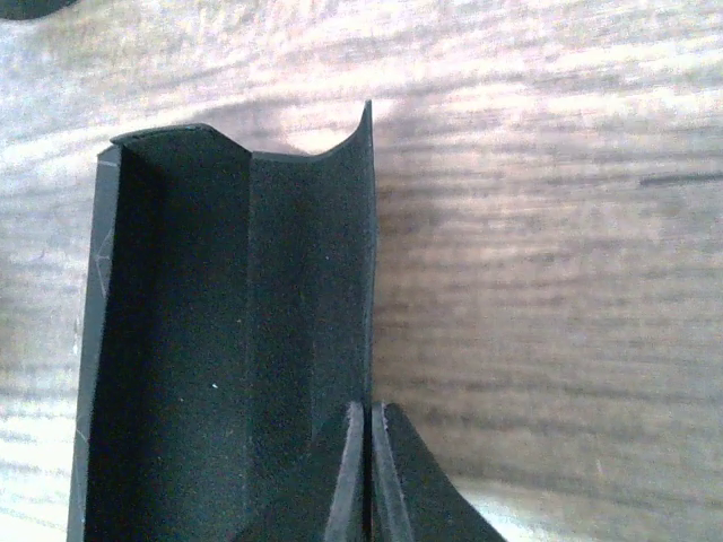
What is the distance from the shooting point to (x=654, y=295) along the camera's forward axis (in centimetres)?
10.7

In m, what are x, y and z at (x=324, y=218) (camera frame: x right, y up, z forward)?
(-0.011, 0.016, 0.135)

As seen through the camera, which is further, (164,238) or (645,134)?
(164,238)

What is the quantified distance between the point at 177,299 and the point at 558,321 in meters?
0.12

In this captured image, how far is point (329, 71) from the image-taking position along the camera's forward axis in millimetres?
146

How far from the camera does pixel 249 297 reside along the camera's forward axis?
0.14m

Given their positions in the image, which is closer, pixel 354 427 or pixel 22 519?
pixel 354 427

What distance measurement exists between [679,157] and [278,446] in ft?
0.44

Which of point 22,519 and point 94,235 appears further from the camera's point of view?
point 22,519

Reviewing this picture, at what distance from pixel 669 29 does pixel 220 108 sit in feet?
0.46

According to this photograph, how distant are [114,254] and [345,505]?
10.5cm

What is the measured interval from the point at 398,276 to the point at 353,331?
0.02m

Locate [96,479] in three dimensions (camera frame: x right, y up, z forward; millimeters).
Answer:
(-74, -59, 123)

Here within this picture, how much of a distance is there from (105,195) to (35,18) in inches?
5.58

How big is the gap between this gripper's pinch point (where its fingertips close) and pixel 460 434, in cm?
3.7

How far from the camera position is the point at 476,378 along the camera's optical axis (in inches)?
4.71

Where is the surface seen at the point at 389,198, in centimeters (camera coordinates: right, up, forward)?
(0.9, 2.2, 13.4)

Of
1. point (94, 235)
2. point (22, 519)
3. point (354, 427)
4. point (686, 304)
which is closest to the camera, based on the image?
point (354, 427)

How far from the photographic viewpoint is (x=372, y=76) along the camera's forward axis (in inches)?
5.53

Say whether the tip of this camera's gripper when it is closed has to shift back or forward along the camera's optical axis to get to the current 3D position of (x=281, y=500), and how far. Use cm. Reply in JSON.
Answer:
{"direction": "back", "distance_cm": 3.8}

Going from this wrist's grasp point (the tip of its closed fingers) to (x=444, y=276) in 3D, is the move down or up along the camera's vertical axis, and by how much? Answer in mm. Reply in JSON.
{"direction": "up", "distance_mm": 33}

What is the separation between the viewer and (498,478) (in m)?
0.12

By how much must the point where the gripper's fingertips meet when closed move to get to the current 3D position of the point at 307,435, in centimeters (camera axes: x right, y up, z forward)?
(-1.7, -1.5, 3.7)

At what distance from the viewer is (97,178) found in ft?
0.44

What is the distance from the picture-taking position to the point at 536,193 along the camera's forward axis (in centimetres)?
11.9

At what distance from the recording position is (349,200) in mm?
129

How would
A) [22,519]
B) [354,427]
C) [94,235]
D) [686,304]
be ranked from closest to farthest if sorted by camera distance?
1. [354,427]
2. [686,304]
3. [94,235]
4. [22,519]
